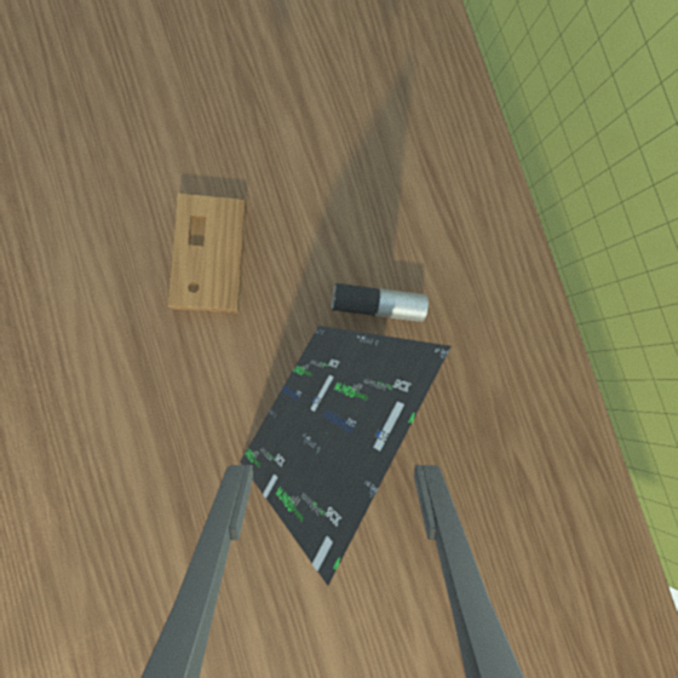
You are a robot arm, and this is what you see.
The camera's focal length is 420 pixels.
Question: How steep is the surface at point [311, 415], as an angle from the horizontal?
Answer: 67 deg.

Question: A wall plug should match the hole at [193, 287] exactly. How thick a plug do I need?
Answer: 0.8 centimeters.

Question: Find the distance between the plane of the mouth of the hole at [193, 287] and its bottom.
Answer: 0.4 centimeters.

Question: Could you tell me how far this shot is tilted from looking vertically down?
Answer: 10 deg.

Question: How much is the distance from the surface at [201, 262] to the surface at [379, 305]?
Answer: 13.2 centimeters.

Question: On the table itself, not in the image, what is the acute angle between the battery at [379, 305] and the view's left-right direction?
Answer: 6 deg.

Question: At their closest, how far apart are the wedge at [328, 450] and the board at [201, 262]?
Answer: 5.6 centimeters.

